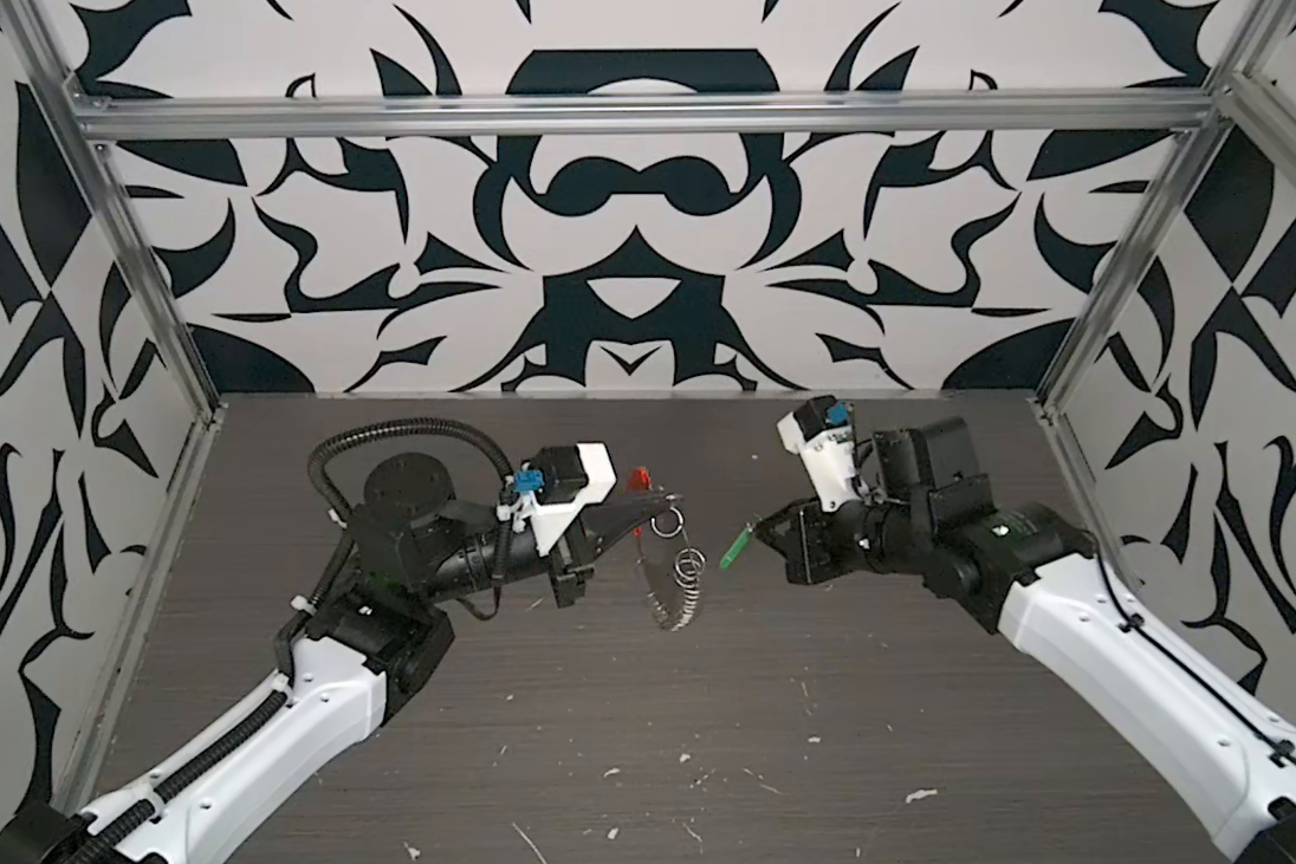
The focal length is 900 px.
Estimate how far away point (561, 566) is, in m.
0.627
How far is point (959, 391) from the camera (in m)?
1.282
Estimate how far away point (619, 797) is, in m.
0.894
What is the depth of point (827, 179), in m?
1.043
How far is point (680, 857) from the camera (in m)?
0.859
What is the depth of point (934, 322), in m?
1.203
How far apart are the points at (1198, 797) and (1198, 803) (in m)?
0.004
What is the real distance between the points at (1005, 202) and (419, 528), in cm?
86.7
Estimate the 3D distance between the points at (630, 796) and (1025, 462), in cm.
72.0
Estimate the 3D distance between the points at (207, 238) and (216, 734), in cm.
78.5
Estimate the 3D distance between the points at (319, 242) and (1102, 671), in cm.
95.6
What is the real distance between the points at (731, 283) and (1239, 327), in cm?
55.3
